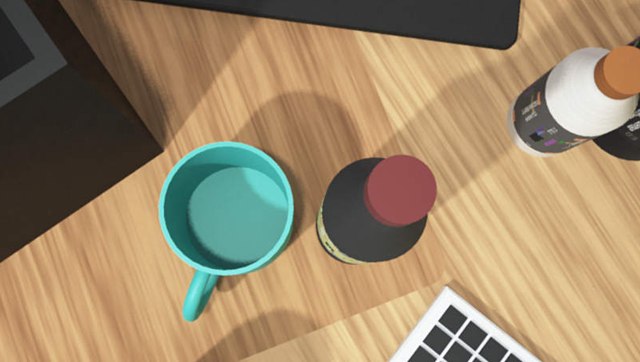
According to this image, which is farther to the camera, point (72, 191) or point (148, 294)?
point (148, 294)

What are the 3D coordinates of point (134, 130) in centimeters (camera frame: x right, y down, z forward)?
(-12.1, -3.3, 42.8)

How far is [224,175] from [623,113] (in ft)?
0.934

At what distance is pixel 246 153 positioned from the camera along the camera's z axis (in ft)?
1.450

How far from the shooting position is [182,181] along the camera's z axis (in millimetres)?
452

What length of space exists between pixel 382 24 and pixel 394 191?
0.894 feet

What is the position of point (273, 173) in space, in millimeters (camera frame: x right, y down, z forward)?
(-32, -5, 453)

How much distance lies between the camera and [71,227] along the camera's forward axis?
0.502 metres

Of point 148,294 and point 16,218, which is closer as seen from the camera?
point 16,218

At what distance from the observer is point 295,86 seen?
0.524 meters

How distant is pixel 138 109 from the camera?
0.517 metres

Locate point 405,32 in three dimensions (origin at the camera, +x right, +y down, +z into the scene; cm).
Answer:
(6.8, -11.8, 52.2)

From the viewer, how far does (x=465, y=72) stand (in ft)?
1.743

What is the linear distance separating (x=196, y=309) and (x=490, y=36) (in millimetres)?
309

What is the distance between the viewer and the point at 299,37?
53.0 centimetres

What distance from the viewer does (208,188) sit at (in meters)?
0.506

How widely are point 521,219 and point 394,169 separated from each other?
268 mm

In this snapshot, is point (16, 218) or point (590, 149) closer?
point (16, 218)

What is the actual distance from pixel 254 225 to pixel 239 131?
0.075 m

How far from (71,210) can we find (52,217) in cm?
1.7

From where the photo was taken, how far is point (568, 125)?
1.428 feet
